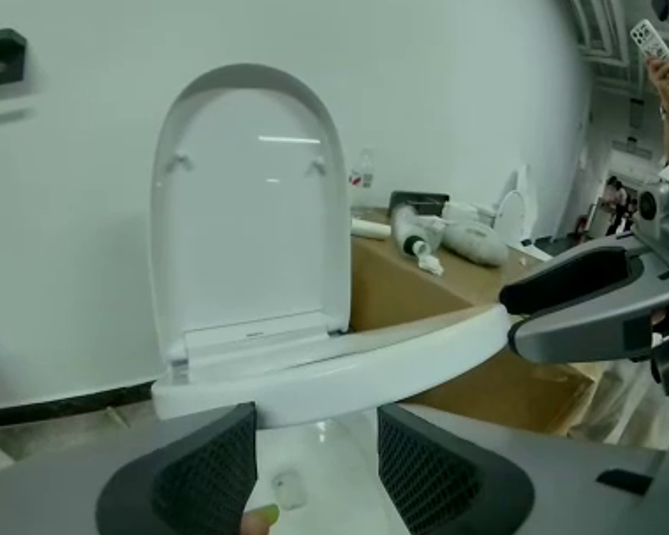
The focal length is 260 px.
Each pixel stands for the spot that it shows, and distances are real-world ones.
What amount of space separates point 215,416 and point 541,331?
0.153m

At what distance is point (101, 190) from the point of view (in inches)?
19.03

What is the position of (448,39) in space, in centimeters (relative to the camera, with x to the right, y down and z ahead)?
(46.9, -91.9, 84.3)

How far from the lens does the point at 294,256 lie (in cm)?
53.3

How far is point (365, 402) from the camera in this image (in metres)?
0.098

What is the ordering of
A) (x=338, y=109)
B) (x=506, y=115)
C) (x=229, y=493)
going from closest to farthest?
(x=229, y=493)
(x=338, y=109)
(x=506, y=115)

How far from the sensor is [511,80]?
3.831ft

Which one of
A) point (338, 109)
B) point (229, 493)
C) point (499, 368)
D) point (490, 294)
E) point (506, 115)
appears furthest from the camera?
point (506, 115)

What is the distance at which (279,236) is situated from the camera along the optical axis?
1.664ft

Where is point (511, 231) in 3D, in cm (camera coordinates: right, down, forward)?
(82.9, -17.1, 112.2)

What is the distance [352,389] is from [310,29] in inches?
34.26

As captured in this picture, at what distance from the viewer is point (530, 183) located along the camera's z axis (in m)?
1.568

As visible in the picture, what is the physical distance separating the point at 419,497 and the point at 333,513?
0.595 metres

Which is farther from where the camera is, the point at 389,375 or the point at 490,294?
the point at 490,294

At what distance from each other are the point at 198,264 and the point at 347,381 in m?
0.425

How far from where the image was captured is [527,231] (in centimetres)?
162.5

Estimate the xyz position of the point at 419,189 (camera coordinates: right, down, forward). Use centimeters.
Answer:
(36.4, -33.3, 108.4)

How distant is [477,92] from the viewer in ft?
3.463

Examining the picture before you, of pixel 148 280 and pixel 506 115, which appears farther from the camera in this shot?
pixel 506 115

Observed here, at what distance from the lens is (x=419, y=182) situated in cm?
106.5

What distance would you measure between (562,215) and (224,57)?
3.879 m

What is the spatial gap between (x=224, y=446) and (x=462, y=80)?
4.561 ft

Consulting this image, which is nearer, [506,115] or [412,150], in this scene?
[412,150]
